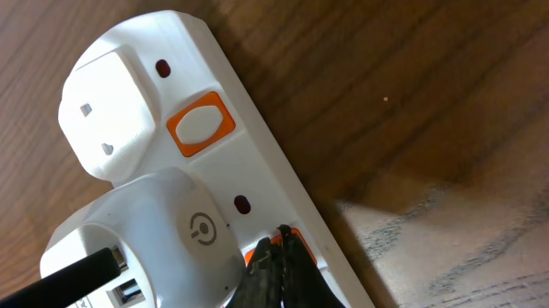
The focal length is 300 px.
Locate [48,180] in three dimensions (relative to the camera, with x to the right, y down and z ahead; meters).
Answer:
(-0.143, 0.017, 0.186)

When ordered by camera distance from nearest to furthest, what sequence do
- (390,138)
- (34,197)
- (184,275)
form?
1. (184,275)
2. (390,138)
3. (34,197)

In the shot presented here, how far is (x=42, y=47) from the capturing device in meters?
0.163

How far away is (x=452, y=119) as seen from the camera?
9.2 cm

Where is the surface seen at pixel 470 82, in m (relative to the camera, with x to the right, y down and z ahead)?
(0.058, -0.021, 0.089)

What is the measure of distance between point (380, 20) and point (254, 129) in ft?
0.178

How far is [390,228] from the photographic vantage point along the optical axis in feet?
0.350

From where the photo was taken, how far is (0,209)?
218mm

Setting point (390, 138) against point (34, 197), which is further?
point (34, 197)

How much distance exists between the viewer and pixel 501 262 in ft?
0.311

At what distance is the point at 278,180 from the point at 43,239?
195 mm

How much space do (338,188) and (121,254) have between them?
7.3 cm

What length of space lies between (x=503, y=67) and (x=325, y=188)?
0.216 ft

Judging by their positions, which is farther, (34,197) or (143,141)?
(34,197)

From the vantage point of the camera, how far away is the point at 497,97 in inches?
3.43

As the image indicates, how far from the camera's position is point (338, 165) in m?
0.109

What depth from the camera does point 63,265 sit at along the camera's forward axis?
0.296 feet

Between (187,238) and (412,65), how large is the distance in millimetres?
85

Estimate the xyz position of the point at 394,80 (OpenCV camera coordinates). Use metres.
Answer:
(0.039, -0.024, 0.097)

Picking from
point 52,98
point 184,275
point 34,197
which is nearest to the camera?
point 184,275

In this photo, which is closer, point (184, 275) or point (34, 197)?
point (184, 275)

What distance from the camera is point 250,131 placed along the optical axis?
10.4 cm
